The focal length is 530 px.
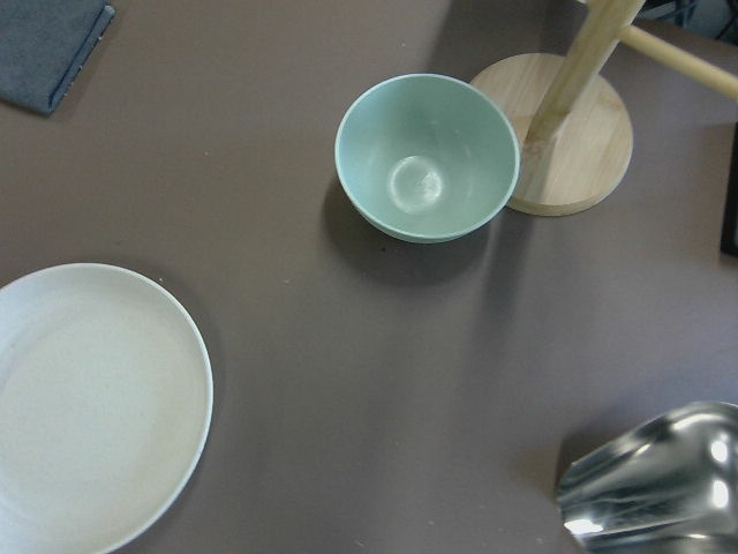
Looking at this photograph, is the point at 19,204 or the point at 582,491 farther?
the point at 19,204

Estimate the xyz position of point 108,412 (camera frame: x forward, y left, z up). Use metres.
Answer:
(0.388, 0.191, -0.100)

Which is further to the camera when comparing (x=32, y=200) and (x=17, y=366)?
(x=32, y=200)

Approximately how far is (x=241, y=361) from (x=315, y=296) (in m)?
0.07

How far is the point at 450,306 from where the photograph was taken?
0.42 metres

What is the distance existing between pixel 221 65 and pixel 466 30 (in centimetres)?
22.4

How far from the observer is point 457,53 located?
482 mm

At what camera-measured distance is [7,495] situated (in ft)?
1.20

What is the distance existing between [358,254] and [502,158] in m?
0.13

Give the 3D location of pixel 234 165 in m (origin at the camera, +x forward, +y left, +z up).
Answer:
(0.446, 0.114, 0.092)

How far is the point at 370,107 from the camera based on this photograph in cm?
40.8

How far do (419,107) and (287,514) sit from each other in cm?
31.9

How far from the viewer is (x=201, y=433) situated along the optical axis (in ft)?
1.21

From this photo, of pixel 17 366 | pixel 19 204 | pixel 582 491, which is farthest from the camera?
pixel 19 204

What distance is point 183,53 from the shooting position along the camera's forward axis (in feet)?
1.56

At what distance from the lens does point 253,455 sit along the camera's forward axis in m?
0.38

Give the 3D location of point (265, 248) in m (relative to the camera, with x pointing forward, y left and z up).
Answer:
(0.427, 0.084, 0.021)

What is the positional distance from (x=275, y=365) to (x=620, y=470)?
0.834 ft

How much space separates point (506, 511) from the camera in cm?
37.6

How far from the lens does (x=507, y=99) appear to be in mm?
459

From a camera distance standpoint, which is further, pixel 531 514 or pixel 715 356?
pixel 715 356

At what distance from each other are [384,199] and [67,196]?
260 mm

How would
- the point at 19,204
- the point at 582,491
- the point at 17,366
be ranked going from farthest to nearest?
the point at 19,204 > the point at 17,366 > the point at 582,491
